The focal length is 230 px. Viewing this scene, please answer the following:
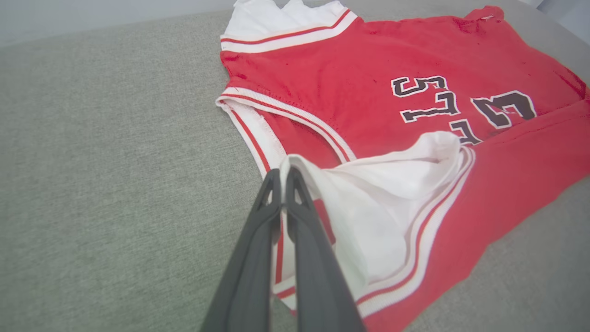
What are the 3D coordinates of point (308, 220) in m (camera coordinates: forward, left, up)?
(0.072, -0.004, -0.020)

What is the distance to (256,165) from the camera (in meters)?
0.167

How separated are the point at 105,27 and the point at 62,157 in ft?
0.620

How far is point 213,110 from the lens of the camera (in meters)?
0.190

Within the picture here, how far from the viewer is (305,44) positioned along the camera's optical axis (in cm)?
23.4

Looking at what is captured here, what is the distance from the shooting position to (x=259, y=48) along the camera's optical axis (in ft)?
0.734

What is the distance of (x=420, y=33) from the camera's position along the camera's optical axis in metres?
0.280

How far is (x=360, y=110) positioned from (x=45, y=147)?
0.825 ft

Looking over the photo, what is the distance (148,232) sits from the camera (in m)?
0.138

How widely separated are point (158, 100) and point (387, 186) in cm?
19.2

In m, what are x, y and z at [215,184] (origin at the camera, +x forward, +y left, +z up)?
(0.157, 0.055, -0.019)

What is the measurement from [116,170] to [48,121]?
85 millimetres

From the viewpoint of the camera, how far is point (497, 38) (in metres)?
0.302

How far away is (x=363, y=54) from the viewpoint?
9.57 inches

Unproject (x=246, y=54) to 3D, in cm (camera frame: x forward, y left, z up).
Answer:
(21.9, 4.7, 10.1)

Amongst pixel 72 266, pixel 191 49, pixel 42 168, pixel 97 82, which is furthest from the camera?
pixel 191 49

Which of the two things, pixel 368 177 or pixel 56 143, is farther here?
pixel 56 143

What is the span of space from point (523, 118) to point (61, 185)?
0.403 metres

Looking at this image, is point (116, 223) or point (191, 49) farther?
point (191, 49)

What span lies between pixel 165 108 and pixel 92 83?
80 millimetres

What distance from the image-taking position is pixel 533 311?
0.482ft

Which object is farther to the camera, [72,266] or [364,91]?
[364,91]

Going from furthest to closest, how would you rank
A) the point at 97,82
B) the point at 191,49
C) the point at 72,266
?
the point at 191,49 → the point at 97,82 → the point at 72,266
